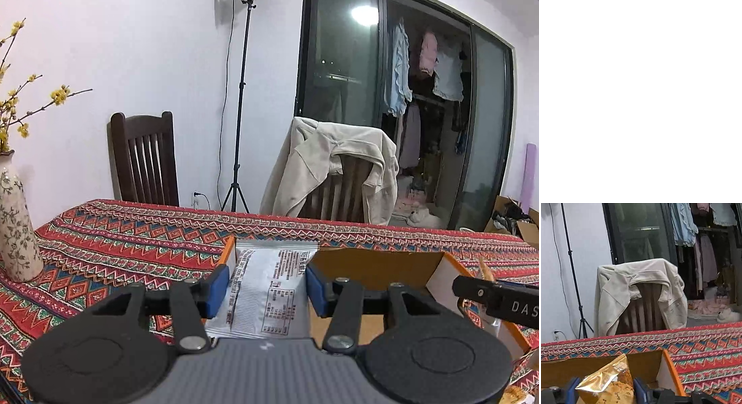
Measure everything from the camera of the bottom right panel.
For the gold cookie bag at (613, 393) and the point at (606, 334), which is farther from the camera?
The point at (606, 334).

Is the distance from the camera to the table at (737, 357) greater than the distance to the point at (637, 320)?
No.

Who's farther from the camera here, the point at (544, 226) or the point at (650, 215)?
The point at (650, 215).

